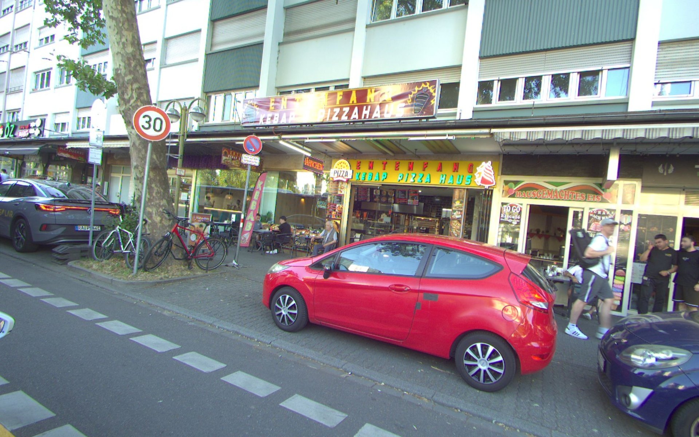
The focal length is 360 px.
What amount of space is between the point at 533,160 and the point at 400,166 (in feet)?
11.2

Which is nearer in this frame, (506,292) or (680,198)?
(506,292)

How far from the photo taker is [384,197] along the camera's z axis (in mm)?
15021

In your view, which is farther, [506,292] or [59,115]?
[59,115]

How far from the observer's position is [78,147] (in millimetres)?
15481

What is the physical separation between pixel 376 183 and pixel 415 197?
10.8 ft

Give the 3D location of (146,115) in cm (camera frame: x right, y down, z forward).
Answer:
(-359, -191, 631)

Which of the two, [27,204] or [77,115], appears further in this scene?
[77,115]

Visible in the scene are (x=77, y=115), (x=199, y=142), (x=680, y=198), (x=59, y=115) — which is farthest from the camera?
(x=59, y=115)

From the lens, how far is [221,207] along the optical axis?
71.3 feet

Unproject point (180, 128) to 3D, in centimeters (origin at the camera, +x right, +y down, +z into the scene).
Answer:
(-482, -271, 1016)

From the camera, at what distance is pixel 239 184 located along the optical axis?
21478 millimetres

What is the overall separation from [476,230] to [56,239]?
11954 millimetres

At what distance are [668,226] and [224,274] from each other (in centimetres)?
973

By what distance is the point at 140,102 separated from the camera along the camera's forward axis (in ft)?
21.4

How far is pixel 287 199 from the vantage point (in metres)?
13.7

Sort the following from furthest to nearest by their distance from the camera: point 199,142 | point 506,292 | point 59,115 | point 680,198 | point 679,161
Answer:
point 59,115 > point 199,142 > point 680,198 > point 679,161 > point 506,292

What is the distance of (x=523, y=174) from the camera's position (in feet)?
28.6

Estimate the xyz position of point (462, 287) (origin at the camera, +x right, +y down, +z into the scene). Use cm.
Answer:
(118, 60, 380)

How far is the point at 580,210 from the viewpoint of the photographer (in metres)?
8.22

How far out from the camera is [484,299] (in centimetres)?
369

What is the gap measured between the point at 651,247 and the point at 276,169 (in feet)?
34.6

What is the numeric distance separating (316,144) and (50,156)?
20222mm
